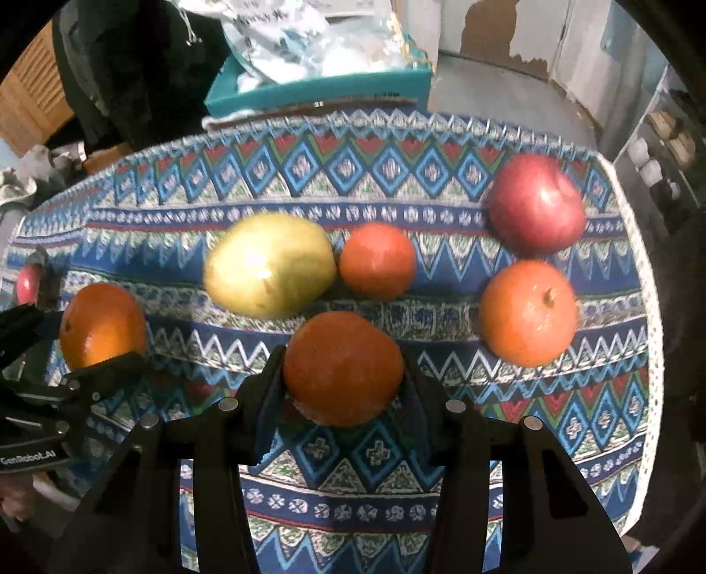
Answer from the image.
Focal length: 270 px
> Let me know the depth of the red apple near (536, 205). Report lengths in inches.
5.0in
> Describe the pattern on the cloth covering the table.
It has rows of diamonds, zigzags, triangles and small floral motifs in blue, white, red and green.
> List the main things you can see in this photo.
Several orange, red and yellow fruits on a patterned cloth, black gripper parts, a teal container holding plastic packaging, and a rack of shoes in the background.
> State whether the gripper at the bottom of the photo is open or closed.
Partly open, around an orange fruit
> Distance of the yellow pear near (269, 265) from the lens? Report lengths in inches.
5.3in
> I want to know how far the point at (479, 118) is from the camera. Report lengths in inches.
7.9in
